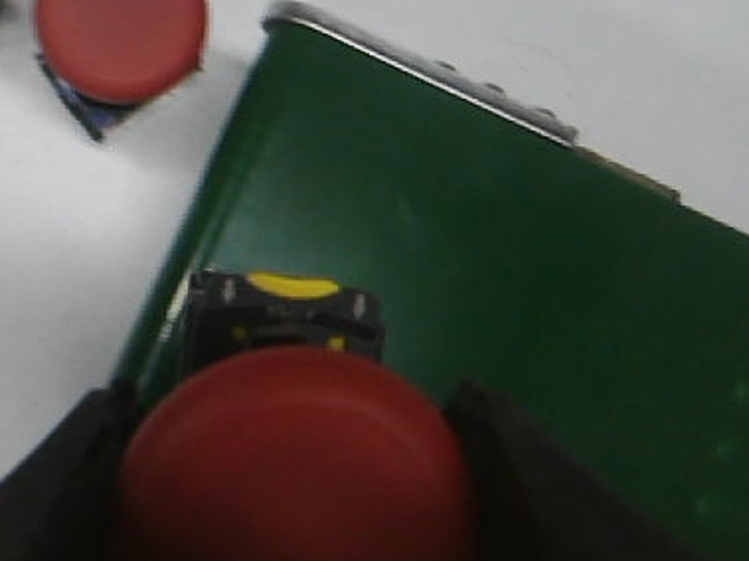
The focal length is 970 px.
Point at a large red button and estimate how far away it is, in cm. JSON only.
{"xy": [121, 2], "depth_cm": 21.3}
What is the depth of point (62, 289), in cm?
28.0
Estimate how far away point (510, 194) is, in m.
0.234
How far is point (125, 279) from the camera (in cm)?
28.4
